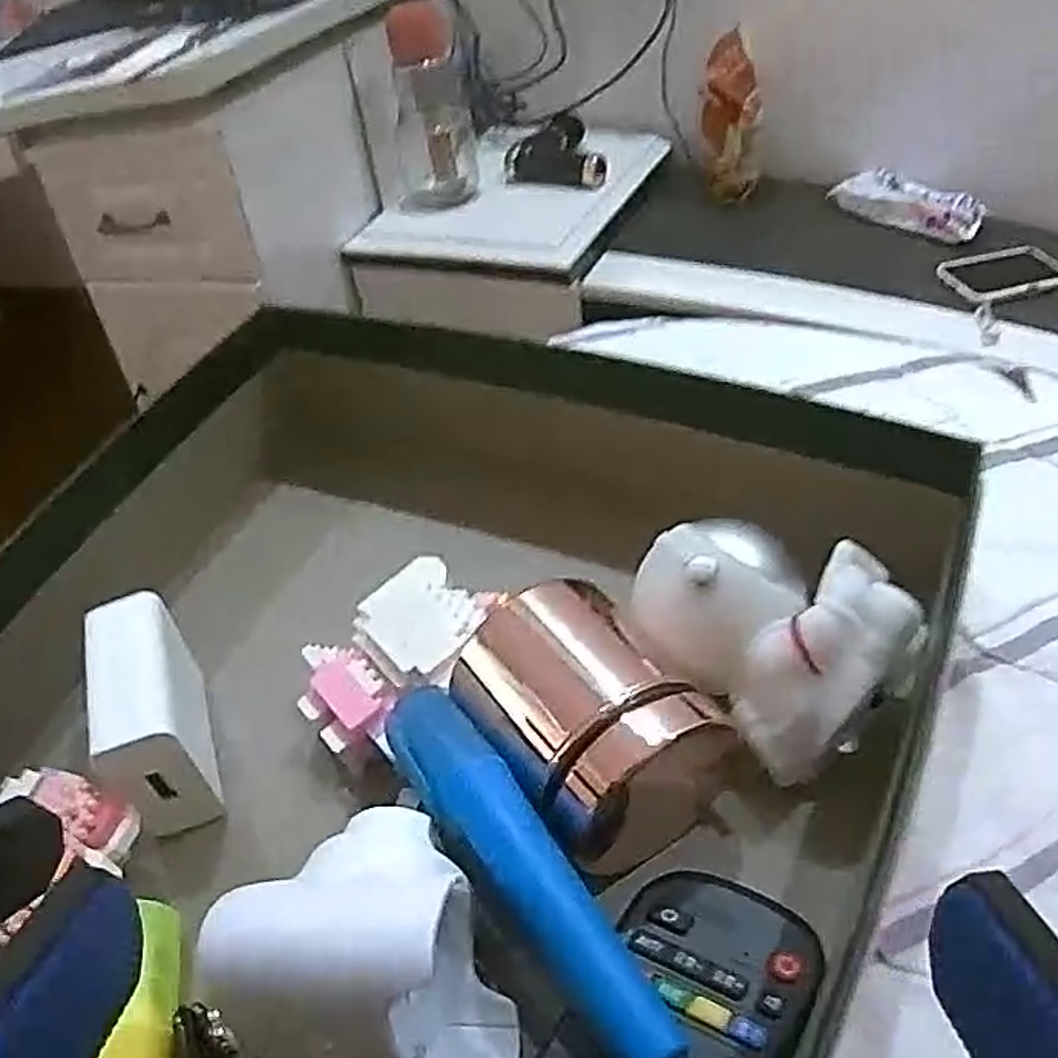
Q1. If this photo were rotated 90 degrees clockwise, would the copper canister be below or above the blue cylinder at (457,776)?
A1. below

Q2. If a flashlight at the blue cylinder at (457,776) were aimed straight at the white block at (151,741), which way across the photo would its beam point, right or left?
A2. left

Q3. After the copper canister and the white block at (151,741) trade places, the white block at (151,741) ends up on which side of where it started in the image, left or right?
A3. right

